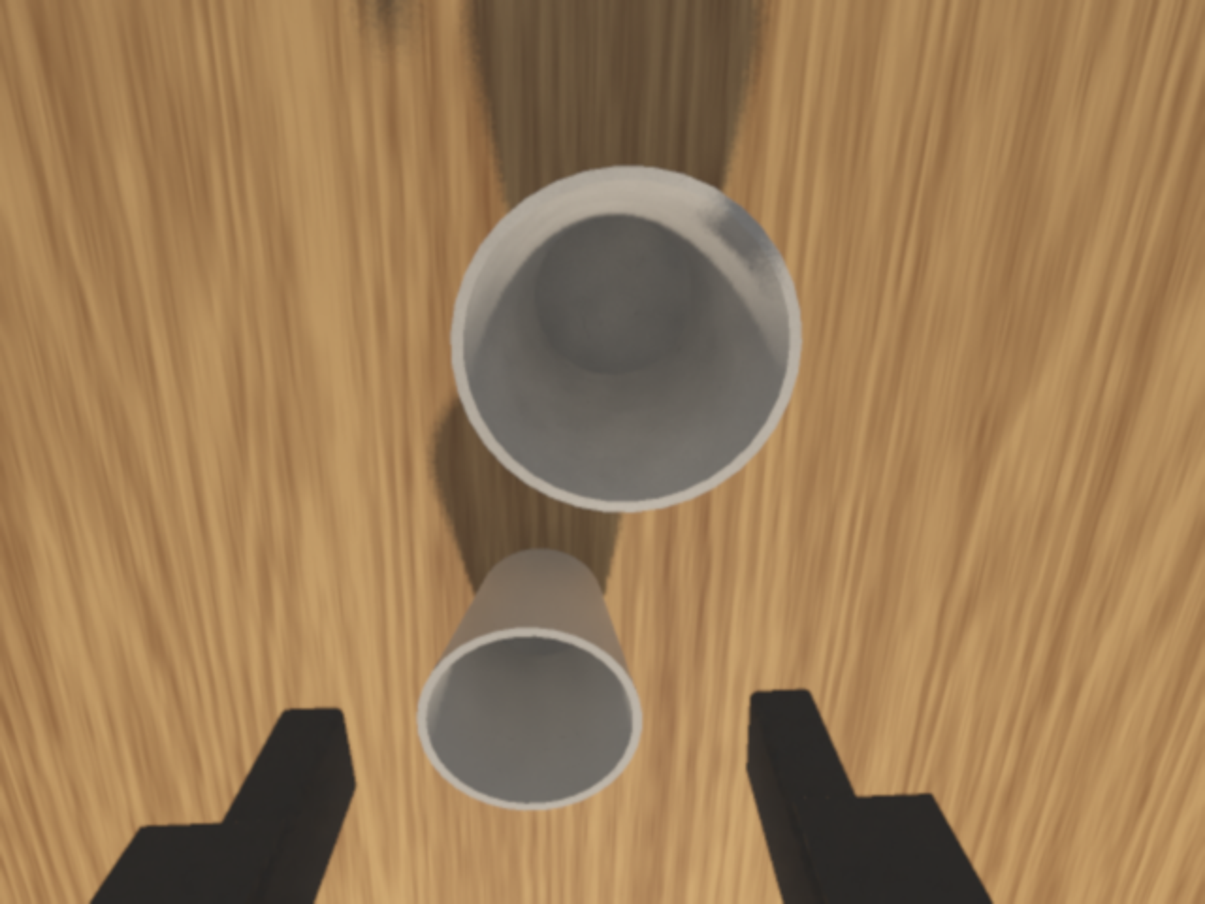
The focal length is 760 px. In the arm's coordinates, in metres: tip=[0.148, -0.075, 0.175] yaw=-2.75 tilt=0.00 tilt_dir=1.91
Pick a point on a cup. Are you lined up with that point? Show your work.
Cup: at (626, 339)
Going straight down, the gripper lands at: (565, 453)
Error right in the image ≈ 0.026 m
Error up in the image ≈ 0.047 m
Image right, in the arm's axes = (cos(yaw), sin(yaw)) = (cos(-2.75), sin(-2.75)) = (-0.924, -0.382)
Image up, in the arm's axes = (-sin(yaw), cos(yaw)) = (0.382, -0.924)
Move = error right × image right + error up × image up = 0.026 × (-0.924, -0.382) + 0.047 × (0.382, -0.924) = (-0.006, -0.053) m
Target = tip + move = (0.148, -0.075) + (-0.006, -0.053) = (0.142, -0.128) m
Distance to move = √((-0.006)² + (-0.053)²) = 0.053 m
Lined up (within 0.02 m)? 0.053 ≥ 0.02, so no
